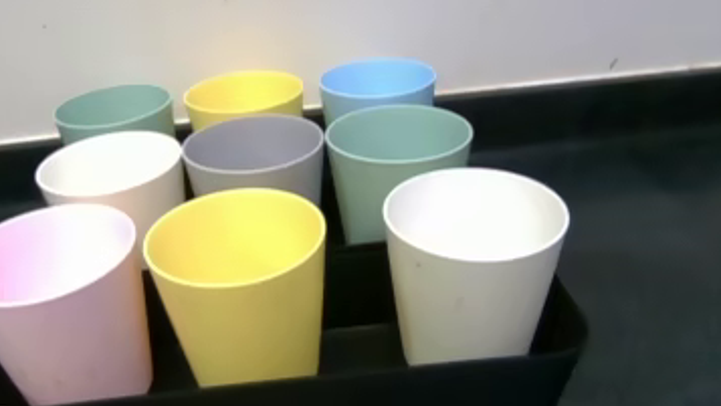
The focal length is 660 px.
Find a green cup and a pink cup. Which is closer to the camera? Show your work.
Green cup: at (396, 140), depth ≈ 41.6 cm
Pink cup: at (43, 277), depth ≈ 31.1 cm
Comparison: 31.1 < 41.6
Answer: pink cup
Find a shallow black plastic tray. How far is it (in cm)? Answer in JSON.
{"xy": [370, 396], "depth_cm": 28.2}
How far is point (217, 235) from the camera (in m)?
0.32
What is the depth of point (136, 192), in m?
0.34
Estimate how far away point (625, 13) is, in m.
0.53
